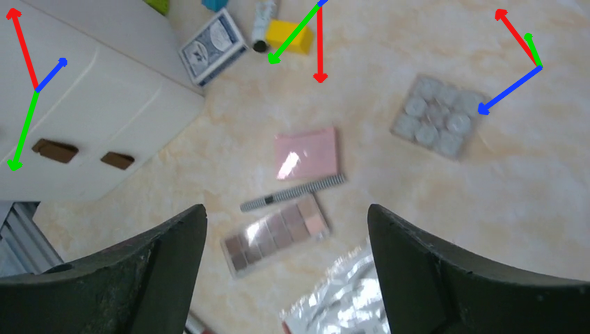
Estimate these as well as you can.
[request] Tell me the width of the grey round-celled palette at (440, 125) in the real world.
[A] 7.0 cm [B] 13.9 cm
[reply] [A] 7.0 cm
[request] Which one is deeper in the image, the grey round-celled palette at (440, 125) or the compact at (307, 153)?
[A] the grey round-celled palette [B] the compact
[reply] [B] the compact
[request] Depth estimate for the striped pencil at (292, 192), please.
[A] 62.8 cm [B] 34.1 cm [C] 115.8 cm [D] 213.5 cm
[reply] [B] 34.1 cm
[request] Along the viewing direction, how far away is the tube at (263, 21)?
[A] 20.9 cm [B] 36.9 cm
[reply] [B] 36.9 cm
